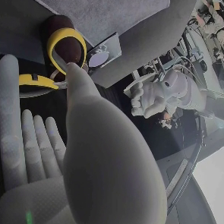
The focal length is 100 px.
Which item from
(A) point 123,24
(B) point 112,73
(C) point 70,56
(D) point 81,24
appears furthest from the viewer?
(B) point 112,73

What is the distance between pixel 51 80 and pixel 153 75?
163.1cm

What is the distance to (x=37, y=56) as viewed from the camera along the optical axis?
203 mm

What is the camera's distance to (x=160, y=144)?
2405mm

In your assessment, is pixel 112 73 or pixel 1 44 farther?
pixel 112 73

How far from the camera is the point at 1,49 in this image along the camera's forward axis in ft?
0.365

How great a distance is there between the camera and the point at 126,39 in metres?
0.367

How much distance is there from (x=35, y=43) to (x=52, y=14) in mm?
72

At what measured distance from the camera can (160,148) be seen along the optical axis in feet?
7.892

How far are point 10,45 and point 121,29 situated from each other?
31.4cm

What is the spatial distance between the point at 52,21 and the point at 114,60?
0.346 metres

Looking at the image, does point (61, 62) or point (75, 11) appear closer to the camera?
point (61, 62)

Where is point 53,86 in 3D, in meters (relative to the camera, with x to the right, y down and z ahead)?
(-0.101, -0.039, 0.158)

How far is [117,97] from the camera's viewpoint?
2411mm

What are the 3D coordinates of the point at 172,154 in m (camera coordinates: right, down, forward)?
(1.551, 0.783, 2.308)

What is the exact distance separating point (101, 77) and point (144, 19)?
33.0 centimetres

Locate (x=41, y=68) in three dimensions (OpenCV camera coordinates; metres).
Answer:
(-0.189, -0.103, 0.229)

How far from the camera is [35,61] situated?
0.210 metres

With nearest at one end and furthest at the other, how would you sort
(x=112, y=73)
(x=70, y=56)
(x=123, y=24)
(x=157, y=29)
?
(x=70, y=56)
(x=123, y=24)
(x=157, y=29)
(x=112, y=73)

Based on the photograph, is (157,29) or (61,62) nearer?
(61,62)

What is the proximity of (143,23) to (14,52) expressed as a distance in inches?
15.58

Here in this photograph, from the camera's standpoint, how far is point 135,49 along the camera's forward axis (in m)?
0.466

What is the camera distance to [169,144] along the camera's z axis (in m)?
2.340
